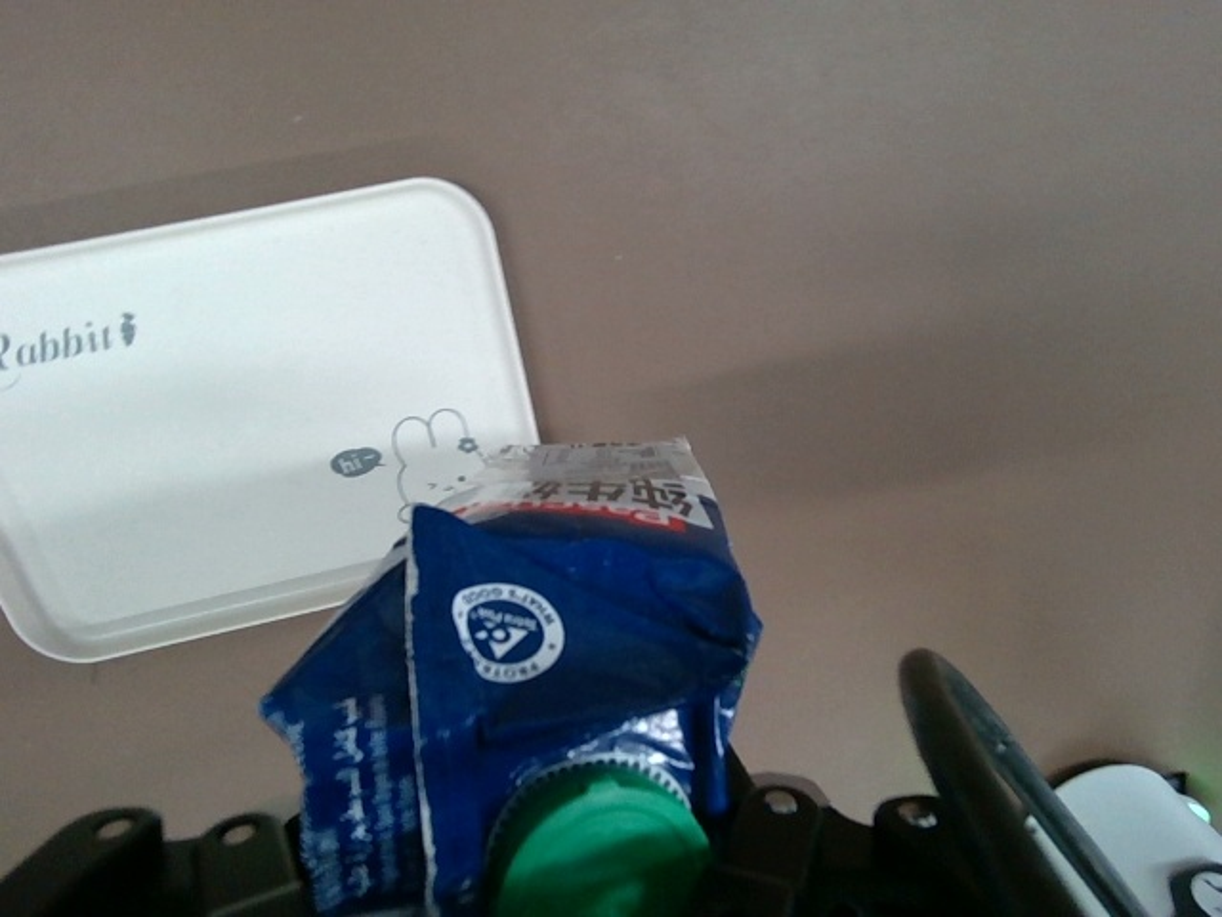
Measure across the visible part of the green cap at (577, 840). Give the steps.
True size ≈ 2.9 cm
Opposite edges: (493, 840), (707, 840)
Apparent size = 707 − 493 = 214 px
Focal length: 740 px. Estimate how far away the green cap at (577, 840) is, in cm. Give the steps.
Distance = focal length × true size / apparent size = 740 × 2.9 / 214 = 10.0 cm
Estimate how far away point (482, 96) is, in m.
0.369
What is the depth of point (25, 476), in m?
0.389
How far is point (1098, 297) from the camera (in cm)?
45.5
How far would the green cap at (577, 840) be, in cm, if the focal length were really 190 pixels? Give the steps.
Distance = focal length × true size / apparent size = 190 × 2.9 / 214 = 2.6 cm
